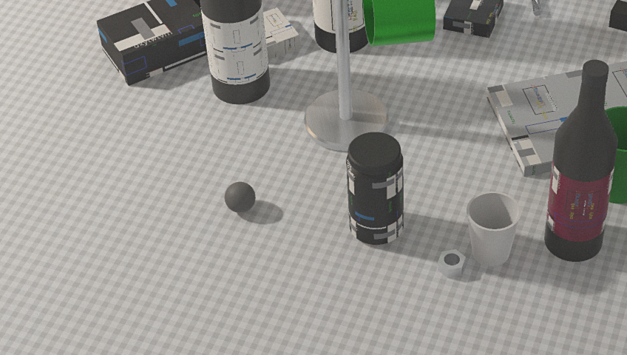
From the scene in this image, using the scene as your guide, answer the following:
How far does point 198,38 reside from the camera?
2019mm

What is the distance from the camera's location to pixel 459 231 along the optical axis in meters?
1.767

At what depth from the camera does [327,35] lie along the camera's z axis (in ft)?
6.620

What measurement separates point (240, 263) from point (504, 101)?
0.466m

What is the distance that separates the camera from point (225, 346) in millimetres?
1652

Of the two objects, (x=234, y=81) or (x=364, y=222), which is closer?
(x=364, y=222)

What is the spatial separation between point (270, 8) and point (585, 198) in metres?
0.704

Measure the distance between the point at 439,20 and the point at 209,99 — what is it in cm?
39.2

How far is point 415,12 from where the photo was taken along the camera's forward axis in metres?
1.644

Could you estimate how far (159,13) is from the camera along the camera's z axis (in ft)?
6.667

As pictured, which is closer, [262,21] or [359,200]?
[359,200]

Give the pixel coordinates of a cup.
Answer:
(492,226)

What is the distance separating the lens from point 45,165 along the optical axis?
1898 mm

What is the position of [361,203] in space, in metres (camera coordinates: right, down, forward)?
(0.062, 0.034, 1.701)

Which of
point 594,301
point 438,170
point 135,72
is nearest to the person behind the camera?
point 594,301

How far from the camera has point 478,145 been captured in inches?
73.98

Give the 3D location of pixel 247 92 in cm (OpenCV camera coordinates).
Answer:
(-9.8, -12.6, 195.2)

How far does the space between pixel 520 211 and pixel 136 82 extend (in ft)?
2.158

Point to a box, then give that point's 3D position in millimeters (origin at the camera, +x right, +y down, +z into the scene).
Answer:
(153, 38), at (-242, -211, 1991)
